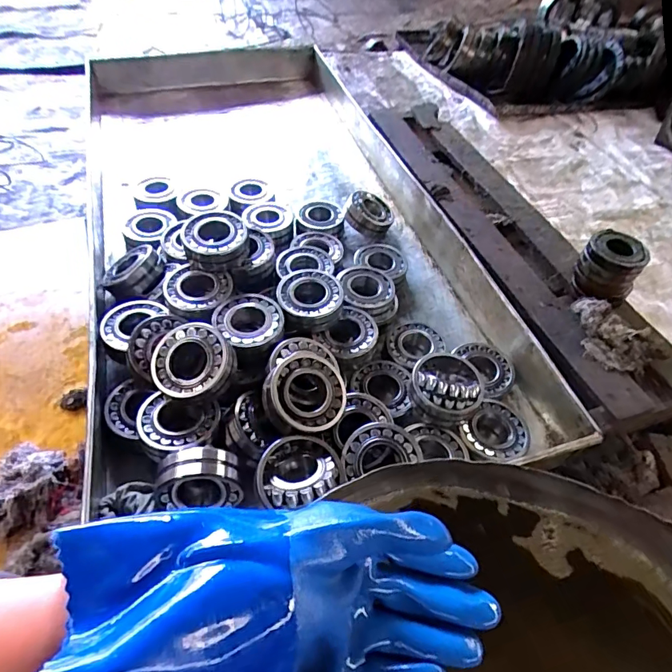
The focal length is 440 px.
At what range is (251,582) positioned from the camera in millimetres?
214

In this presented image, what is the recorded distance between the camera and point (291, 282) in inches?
29.75

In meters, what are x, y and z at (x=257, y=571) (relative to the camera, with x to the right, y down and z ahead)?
(-0.038, 0.115, 0.217)

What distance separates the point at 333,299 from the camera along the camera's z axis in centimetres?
72.0

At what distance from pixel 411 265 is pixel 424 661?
0.77m

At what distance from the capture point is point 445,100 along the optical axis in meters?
1.47

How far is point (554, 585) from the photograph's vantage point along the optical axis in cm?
44.5

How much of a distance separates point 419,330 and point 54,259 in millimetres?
1039

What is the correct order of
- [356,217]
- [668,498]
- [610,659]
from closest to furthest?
1. [610,659]
2. [668,498]
3. [356,217]

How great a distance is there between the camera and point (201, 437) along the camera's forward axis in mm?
619

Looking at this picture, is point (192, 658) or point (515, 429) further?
point (515, 429)

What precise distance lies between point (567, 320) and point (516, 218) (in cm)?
30.7

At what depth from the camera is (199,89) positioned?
5.932 feet

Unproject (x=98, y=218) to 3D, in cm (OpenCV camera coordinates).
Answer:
(-57.3, -28.5, 107.2)

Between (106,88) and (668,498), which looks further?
(106,88)

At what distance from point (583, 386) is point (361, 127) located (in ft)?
2.67

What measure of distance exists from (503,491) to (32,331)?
3.258 feet

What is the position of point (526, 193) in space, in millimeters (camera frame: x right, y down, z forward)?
(552, -414, 1290)

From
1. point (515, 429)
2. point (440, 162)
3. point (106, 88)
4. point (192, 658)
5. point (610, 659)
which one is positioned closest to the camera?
point (192, 658)

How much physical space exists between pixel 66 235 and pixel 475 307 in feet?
3.65

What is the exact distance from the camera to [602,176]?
51.95 inches

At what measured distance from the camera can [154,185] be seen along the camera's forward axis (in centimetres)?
115.4

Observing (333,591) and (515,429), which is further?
(515,429)
